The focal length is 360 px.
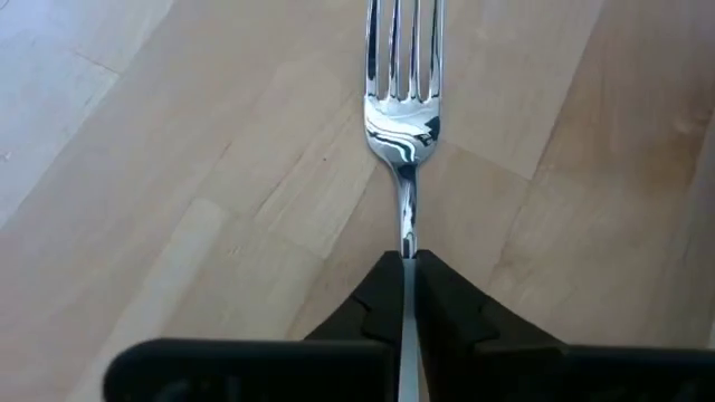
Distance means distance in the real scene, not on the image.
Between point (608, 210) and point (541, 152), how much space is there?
24 millimetres

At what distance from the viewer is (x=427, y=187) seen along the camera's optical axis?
10.1 cm

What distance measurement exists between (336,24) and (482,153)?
0.060m

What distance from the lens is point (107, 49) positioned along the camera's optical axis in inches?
4.28

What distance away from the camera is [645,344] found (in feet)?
0.307

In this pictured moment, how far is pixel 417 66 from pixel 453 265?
59 mm

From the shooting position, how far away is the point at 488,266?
0.318 feet

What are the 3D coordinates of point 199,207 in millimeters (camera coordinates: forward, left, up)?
(99, 44, -1)

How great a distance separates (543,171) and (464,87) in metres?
0.034

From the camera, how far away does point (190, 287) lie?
9.4 centimetres

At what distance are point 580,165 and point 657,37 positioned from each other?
5.3 cm

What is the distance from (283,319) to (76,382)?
53 millimetres

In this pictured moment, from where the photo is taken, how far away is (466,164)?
0.103 meters

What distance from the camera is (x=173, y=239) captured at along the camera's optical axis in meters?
0.097

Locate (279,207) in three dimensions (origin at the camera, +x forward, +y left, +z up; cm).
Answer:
(9.9, 2.2, -0.1)

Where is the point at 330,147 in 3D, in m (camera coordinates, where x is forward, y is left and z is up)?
(0.103, 0.009, 0.016)

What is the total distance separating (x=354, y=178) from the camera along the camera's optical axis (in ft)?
0.334

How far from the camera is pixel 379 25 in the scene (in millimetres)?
111
